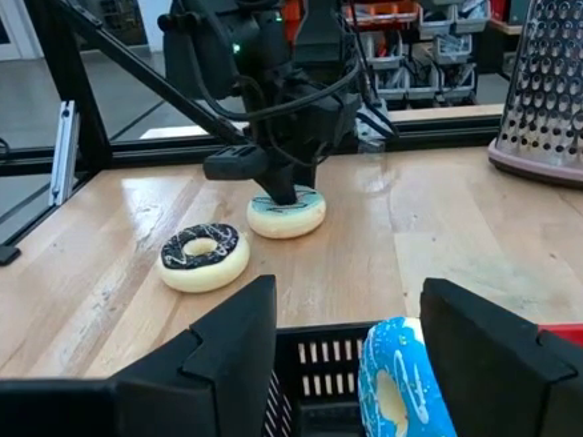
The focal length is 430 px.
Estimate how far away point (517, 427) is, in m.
0.07
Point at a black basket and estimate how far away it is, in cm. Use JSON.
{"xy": [313, 423], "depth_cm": 25.6}
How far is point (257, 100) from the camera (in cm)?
38.7
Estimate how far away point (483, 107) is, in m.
0.70
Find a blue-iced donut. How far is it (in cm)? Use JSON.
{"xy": [407, 424], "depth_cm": 19.5}
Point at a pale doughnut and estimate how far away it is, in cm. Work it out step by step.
Position in the image: (278, 221)
Edges: (249, 223), (325, 203)
Apparent size = sqrt((325 - 249)^2 + (223 - 203)^2) = 79 px
True size: about 8.1 cm
Distance from the camera = focal length * true size / apparent size = 430 * 8.1 / 79 = 44.1 cm
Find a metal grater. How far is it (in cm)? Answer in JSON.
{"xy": [567, 141], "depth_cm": 45.0}
